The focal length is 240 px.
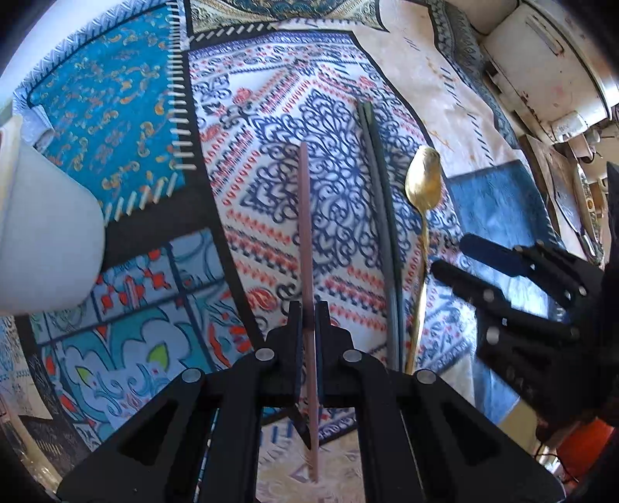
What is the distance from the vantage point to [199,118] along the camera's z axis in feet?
0.426

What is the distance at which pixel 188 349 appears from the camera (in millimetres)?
111

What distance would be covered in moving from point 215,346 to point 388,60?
291mm

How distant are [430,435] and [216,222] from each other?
0.439 ft

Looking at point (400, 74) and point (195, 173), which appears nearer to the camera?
point (195, 173)

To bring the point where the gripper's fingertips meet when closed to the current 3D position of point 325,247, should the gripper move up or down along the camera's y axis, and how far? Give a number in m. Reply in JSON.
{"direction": "up", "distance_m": 0.036}

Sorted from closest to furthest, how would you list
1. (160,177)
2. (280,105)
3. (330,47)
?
(160,177), (280,105), (330,47)

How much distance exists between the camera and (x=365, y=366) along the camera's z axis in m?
0.068

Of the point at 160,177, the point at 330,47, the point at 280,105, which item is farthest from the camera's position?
the point at 330,47

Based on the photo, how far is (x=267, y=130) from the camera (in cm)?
13.9

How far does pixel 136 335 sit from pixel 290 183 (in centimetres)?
13.0

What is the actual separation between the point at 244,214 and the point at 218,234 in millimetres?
18

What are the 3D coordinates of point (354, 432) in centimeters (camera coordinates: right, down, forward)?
(3.0, 12.3, 12.3)

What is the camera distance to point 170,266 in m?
0.115

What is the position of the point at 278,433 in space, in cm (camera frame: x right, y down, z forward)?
(-1.9, 11.3, 11.3)

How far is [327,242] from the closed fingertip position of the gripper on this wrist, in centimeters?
4.1

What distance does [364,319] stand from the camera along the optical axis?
13.5cm

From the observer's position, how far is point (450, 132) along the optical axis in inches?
7.03

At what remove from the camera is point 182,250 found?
118mm

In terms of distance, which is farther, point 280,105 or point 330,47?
point 330,47

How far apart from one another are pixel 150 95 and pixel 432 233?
239 millimetres

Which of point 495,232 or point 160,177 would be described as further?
point 495,232

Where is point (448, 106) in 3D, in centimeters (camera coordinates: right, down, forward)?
(14.8, -15.2, 18.8)

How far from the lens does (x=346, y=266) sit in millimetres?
137

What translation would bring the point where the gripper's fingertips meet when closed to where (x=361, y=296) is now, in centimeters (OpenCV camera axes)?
(3.1, -0.7, 0.6)

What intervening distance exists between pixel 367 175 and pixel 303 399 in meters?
0.147

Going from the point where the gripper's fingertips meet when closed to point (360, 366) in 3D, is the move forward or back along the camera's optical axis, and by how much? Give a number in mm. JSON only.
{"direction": "back", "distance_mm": 62}
